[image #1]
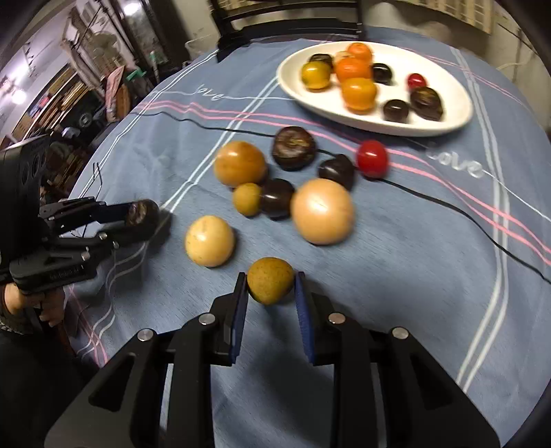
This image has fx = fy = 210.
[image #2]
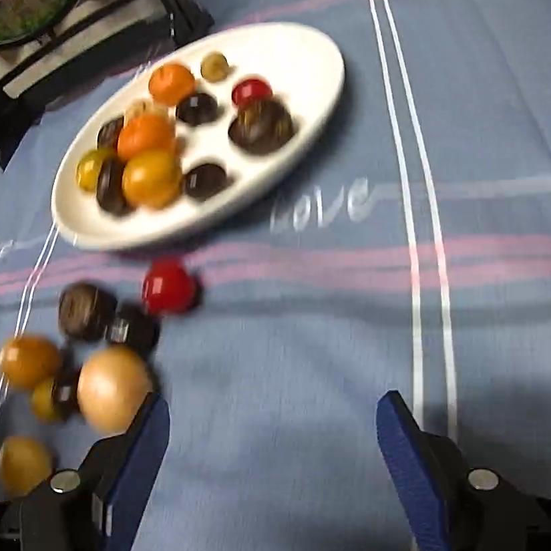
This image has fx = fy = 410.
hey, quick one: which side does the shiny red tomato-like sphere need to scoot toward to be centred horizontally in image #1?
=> left
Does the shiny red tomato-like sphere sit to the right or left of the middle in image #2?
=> left
